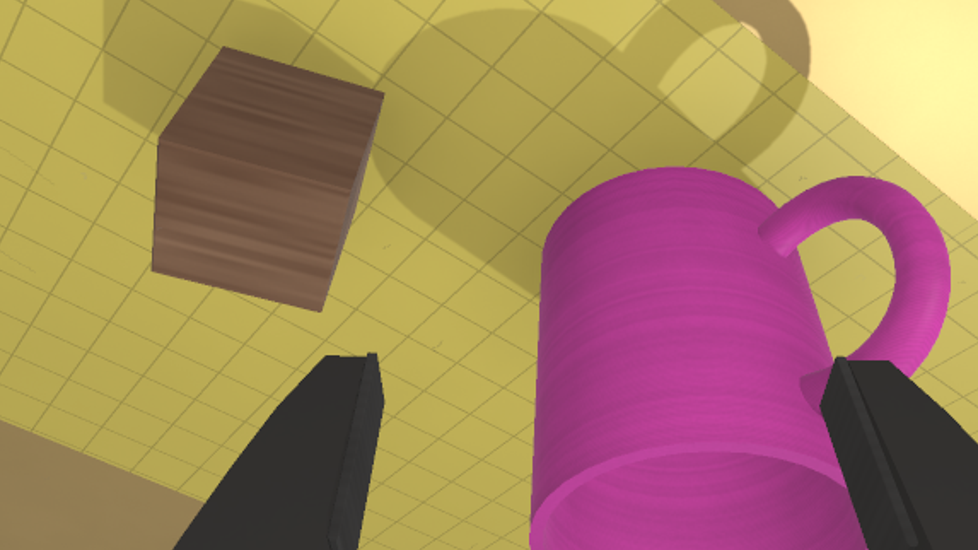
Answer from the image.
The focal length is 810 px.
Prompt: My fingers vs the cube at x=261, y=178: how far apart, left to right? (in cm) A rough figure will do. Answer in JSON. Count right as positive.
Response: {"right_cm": -7}

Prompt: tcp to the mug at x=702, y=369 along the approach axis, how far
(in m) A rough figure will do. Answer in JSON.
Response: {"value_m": 0.03}

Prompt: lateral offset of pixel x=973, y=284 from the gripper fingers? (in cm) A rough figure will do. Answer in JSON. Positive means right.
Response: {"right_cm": 12}

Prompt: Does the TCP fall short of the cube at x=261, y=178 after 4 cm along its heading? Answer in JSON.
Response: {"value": true}

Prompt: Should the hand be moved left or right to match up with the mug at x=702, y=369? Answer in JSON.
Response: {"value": "right"}

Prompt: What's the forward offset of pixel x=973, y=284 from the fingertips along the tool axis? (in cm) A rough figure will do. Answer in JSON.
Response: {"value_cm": 10}

